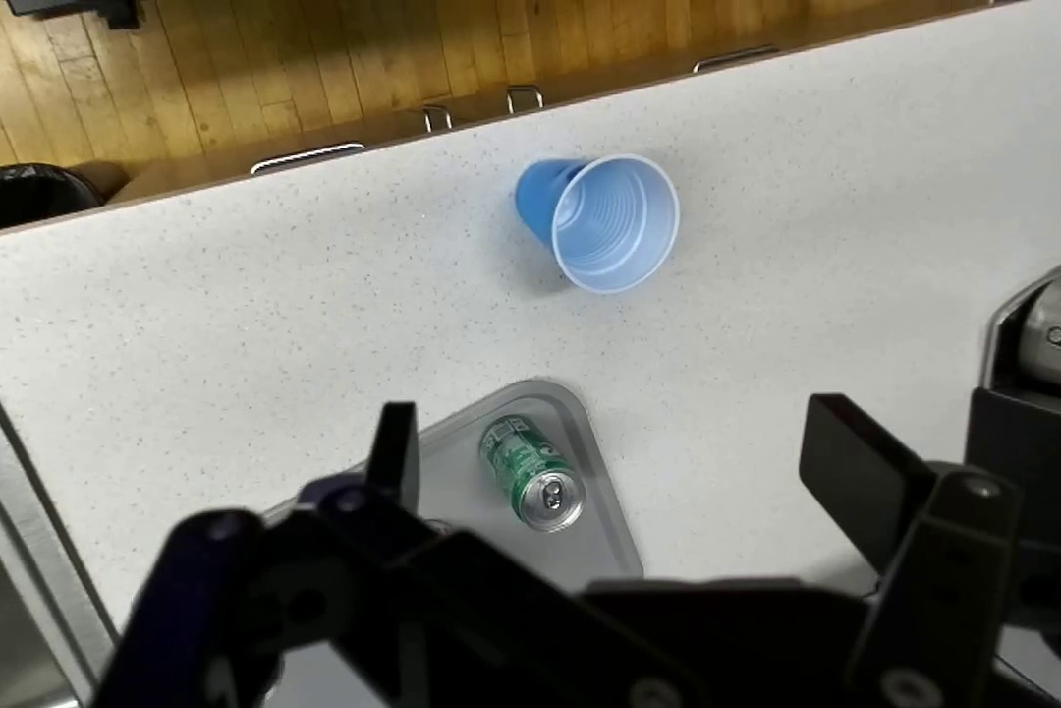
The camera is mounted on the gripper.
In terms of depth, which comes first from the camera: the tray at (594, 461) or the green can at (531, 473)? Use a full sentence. Checking the tray at (594, 461) against the green can at (531, 473), the one with less depth is the green can.
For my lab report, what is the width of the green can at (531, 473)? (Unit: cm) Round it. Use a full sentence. The breadth of the green can at (531, 473) is about 5 centimeters.
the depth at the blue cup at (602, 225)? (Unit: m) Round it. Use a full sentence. The z-distance from the camera to the blue cup at (602, 225) is 0.55 meters.
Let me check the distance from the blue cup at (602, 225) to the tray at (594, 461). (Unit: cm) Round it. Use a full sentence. The distance of the blue cup at (602, 225) from the tray at (594, 461) is about 23 centimeters.
